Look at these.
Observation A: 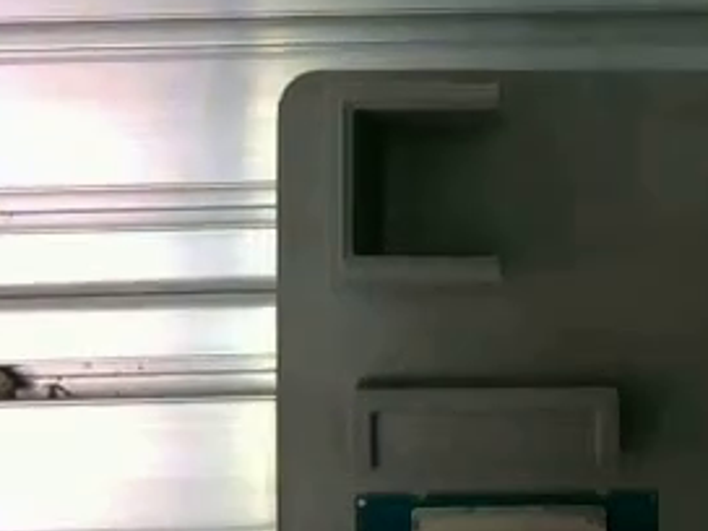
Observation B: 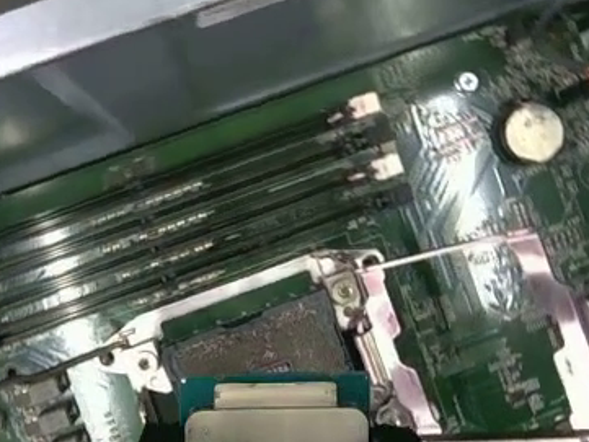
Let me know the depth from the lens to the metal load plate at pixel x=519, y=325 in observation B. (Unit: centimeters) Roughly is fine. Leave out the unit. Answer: 23
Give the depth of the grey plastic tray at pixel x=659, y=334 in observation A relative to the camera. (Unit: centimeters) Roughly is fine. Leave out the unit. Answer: 23
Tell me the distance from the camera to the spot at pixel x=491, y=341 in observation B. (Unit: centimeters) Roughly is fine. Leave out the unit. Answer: 23
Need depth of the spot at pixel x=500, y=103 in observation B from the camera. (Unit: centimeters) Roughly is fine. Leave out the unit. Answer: 23
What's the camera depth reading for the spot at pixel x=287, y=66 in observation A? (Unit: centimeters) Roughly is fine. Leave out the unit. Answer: 24
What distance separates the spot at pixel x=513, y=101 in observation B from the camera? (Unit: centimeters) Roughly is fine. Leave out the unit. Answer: 23
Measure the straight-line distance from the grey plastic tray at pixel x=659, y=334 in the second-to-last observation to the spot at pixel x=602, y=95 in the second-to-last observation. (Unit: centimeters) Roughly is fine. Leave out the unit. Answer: 6
